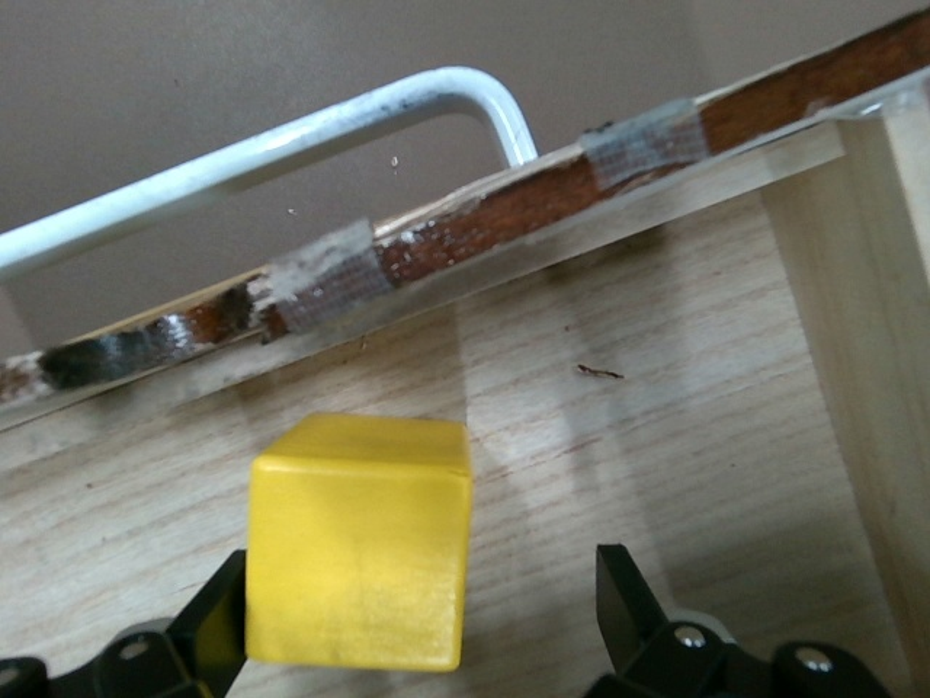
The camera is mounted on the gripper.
Q1. the 3d offset from hand to the yellow block at (x=359, y=500) in hand frame
(Unit: m) Number only. Positive means left and up and forward.
A1. [+0.014, +0.030, -0.034]

